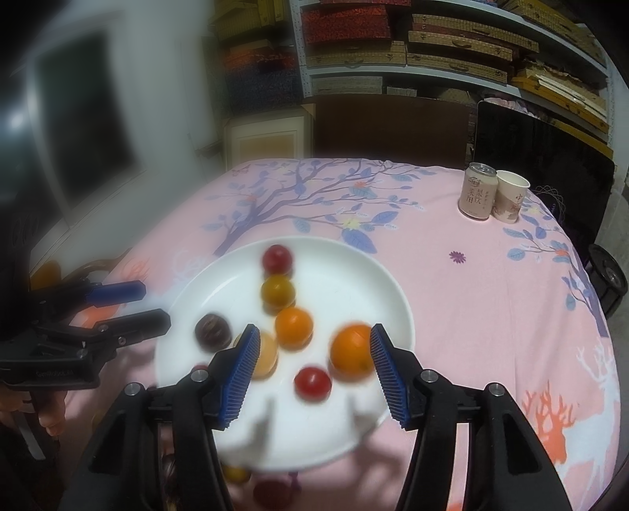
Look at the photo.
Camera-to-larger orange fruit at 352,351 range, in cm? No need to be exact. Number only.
18

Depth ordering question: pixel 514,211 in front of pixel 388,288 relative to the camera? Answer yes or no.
no

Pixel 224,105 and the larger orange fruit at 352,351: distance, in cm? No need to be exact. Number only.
180

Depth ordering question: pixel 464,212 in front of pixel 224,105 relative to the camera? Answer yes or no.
yes

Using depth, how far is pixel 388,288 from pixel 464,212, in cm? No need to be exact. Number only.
27

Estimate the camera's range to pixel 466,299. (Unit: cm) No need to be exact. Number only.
25

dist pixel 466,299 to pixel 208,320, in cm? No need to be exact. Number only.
29

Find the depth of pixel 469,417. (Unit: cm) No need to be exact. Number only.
6

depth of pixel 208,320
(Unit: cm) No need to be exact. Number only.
23

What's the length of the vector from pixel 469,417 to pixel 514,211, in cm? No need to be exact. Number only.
43

